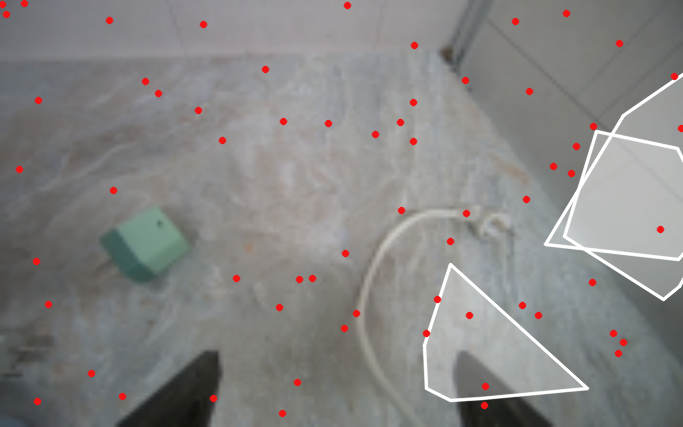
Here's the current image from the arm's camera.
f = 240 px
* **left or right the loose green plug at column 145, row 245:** left
